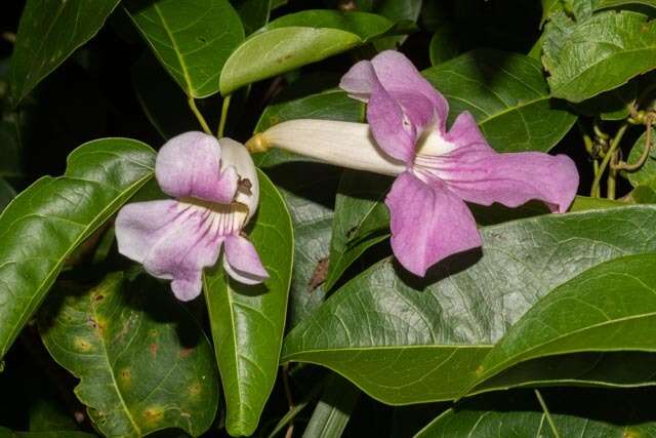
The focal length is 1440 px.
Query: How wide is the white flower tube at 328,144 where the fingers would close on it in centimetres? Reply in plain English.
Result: The white flower tube at 328,144 measures 1.1cm across.
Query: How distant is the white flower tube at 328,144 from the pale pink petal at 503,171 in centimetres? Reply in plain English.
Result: A string stretched from the pale pink petal at 503,171 to the white flower tube at 328,144 would measure 4.6cm.
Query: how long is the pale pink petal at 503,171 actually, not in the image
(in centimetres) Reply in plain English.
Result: Physically, the pale pink petal at 503,171 is about 3.6cm in length.
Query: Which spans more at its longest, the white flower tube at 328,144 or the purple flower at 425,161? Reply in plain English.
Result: Measured along its longest side, the larger of the white flower tube at 328,144 and the purple flower at 425,161 is the purple flower.
